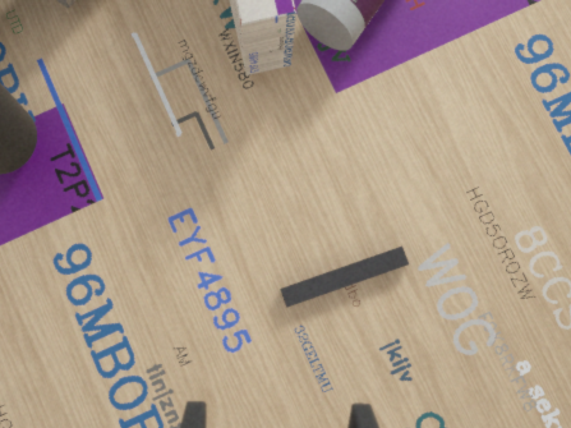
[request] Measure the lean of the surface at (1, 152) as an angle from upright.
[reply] 5°
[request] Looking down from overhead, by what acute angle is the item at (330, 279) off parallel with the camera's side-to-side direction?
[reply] 20°
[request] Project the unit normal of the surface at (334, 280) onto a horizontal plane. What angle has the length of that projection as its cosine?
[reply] 90°
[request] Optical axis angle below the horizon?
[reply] 81°
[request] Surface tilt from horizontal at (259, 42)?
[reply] 90°
